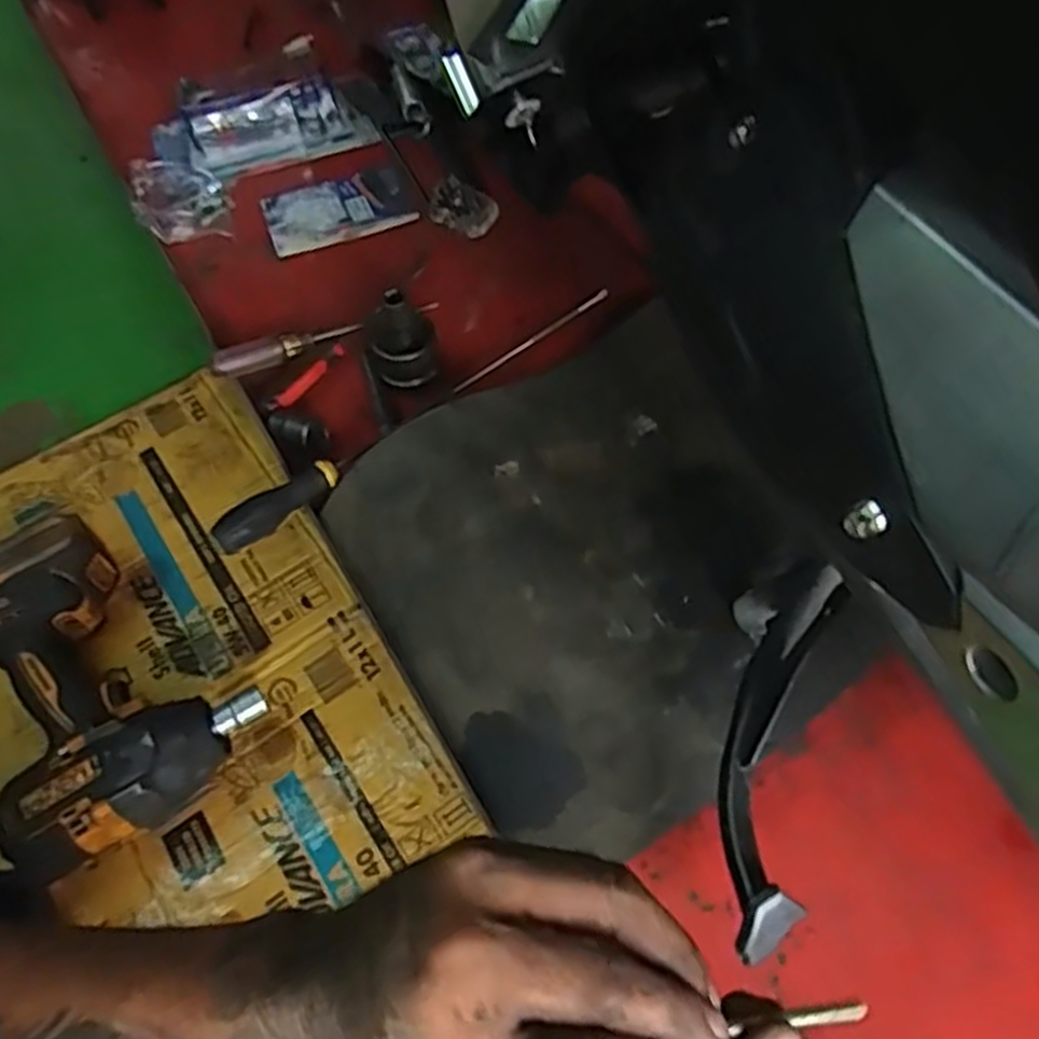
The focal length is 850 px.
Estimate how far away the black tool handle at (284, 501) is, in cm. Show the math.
Opposite edges: (215, 540), (342, 470)
Real span parallel to the image plane ≈ 10.2 cm
Span in the image = √((342 − 215)² + (540 − 470)²) = 145 px
Distance = focal length × real span / span in the image = 850 × 10.2 / 145 = 59.8 cm
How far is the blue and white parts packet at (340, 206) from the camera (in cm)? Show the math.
Opposite edges: (267, 232), (410, 193)
Real span parallel to the image plane ≈ 14.7 cm
Span in the image = √((410 − 267)² + (232 − 193)²) = 148 px
Distance = focal length × real span / span in the image = 850 × 14.7 / 148 = 84.4 cm
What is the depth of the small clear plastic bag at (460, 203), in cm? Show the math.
Opposite edges: (433, 191), (494, 225)
Real span parallel to the image plane ≈ 4.0 cm
Span in the image = √((494 − 433)² + (225 − 191)²) = 70 px
Distance = focal length × real span / span in the image = 850 × 4.0 / 70 = 48.6 cm
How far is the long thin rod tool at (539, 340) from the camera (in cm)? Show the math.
Opposite edges: (453, 393), (608, 291)
Real span parallel to the image plane ≈ 15.6 cm
Span in the image = √((608 − 453)² + (393 − 291)²) = 186 px
Distance = focal length × real span / span in the image = 850 × 15.6 / 186 = 71.3 cm
